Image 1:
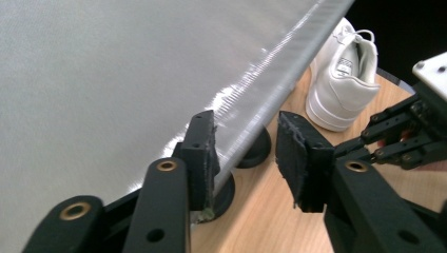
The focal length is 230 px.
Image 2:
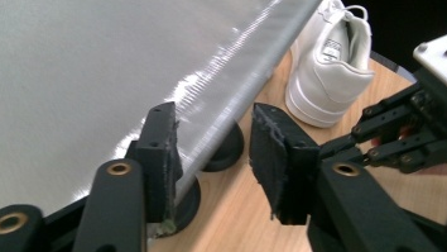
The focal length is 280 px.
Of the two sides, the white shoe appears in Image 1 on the right.
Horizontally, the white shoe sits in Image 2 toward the right.
